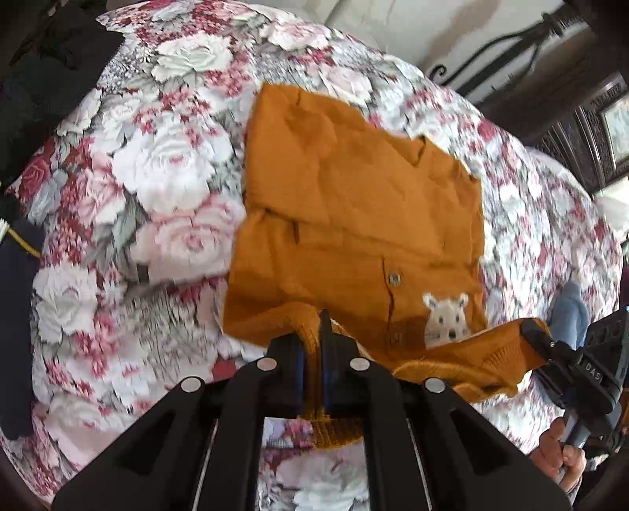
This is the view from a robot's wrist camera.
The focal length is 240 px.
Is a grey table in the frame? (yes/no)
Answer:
no
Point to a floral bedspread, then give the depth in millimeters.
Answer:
(166, 185), 173 mm
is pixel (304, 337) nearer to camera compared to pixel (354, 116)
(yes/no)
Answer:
yes
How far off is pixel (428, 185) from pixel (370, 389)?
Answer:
around 252 mm
